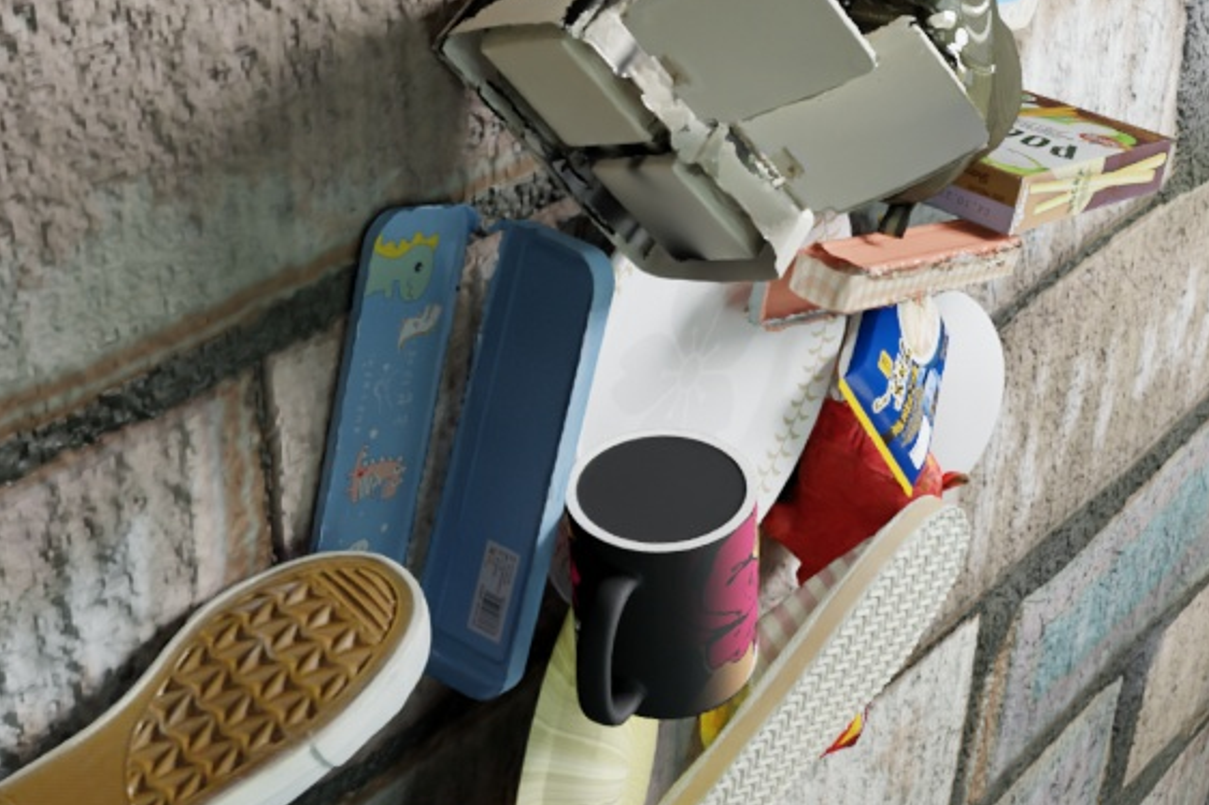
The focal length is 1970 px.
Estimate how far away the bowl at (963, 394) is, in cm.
121.3
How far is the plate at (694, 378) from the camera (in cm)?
92.6
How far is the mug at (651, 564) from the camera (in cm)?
84.8
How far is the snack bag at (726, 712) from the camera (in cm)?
121.7
